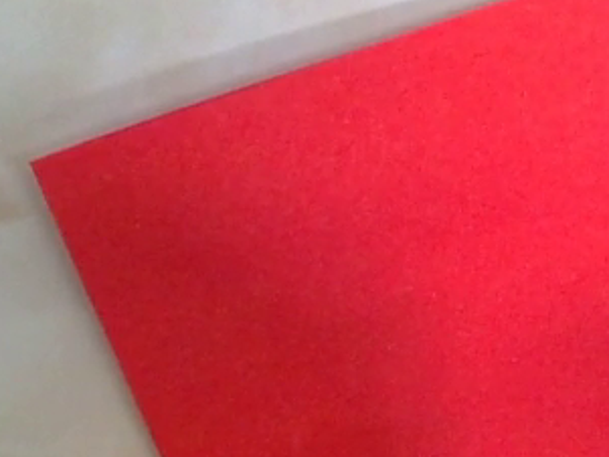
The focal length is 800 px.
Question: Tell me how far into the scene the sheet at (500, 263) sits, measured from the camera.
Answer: 3.6 in.

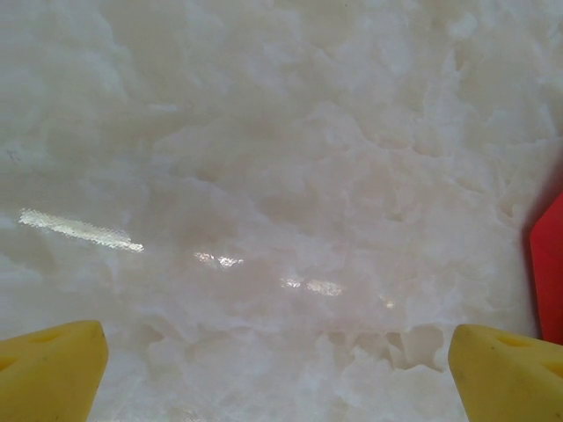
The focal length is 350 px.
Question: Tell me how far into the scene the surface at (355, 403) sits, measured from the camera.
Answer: 7.6 in.

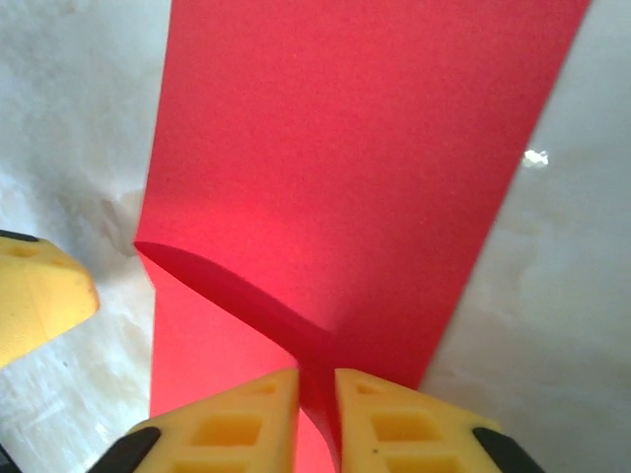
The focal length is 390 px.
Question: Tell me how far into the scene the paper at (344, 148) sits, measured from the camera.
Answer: 3.2 in.

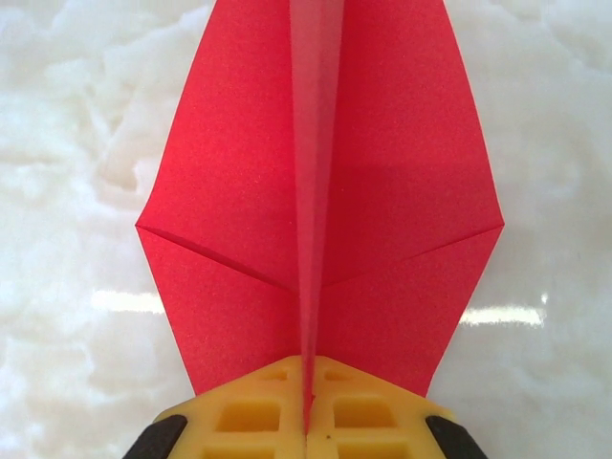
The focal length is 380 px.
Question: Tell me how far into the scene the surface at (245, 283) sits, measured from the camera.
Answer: 4.2 in.

